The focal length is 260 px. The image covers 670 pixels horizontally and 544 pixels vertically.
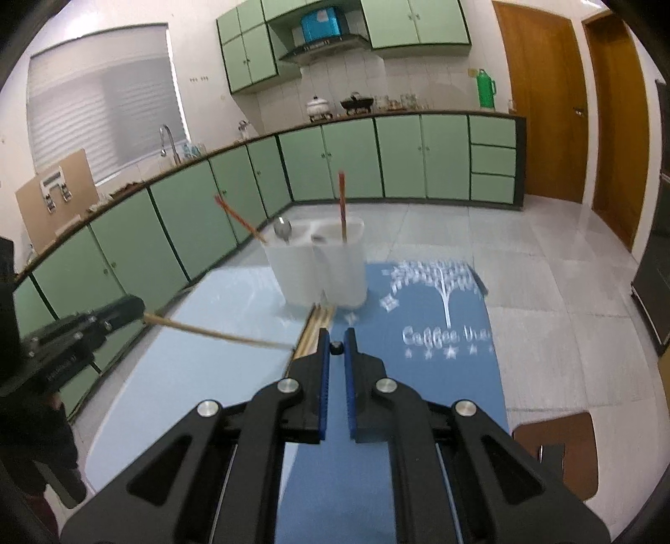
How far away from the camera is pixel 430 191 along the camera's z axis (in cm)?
192.0

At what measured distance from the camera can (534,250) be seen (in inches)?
48.52

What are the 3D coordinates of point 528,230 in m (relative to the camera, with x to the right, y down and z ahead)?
(1.353, -0.307, 1.419)

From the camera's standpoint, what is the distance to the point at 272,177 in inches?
85.32

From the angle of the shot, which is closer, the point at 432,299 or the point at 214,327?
the point at 432,299

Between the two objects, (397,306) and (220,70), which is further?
(220,70)

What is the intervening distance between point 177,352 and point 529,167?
283.3 cm

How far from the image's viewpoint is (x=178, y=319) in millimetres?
455

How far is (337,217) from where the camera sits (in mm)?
2061

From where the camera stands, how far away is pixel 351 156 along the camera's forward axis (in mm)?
2000

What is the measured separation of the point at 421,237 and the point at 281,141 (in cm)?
157.4

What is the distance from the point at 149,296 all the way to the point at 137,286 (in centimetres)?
10.8

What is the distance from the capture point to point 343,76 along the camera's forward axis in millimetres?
2005

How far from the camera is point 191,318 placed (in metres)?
0.451

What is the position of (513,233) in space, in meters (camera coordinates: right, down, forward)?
(1.195, -0.271, 1.415)

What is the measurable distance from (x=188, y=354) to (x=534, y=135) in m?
2.825

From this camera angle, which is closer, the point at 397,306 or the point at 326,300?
the point at 397,306
